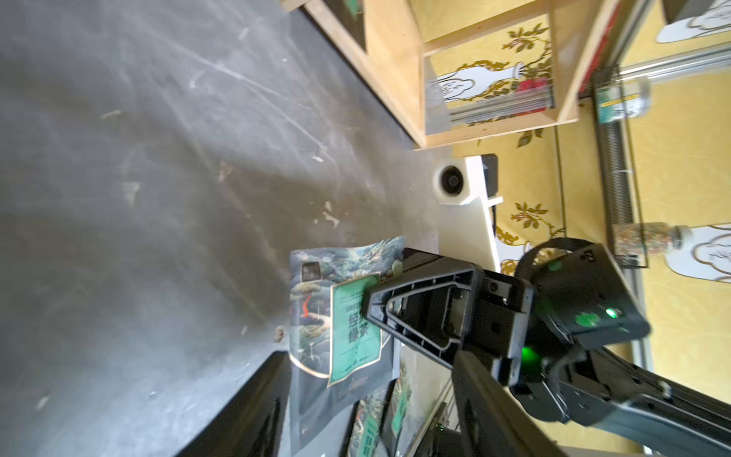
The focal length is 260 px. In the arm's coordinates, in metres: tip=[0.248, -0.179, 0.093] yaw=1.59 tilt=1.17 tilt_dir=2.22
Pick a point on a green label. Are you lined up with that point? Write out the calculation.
Green label: at (356, 335)
Spot straight below the gripper: (292, 348)
Gap right in the image: about 0.037 m
Gap up in the image: about -0.004 m
Image right, in the arm's axes = (cos(yaw), sin(yaw)) = (cos(1.59), sin(1.59)) = (-0.019, 1.000)
Image up, in the arm's axes = (-sin(yaw), cos(yaw)) = (-1.000, -0.019)
Move = gap right * image right + gap up * image up = 0.037 * (-0.019, 1.000) + (-0.004) * (-1.000, -0.019) = (0.003, 0.037) m
New position = tip + move = (0.248, -0.179) + (0.003, 0.037) = (0.251, -0.142) m
Length of the move = sqrt(0.003^2 + 0.037^2) = 0.037 m
Lined up (within 0.02 m)? 0.037 >= 0.02, so no
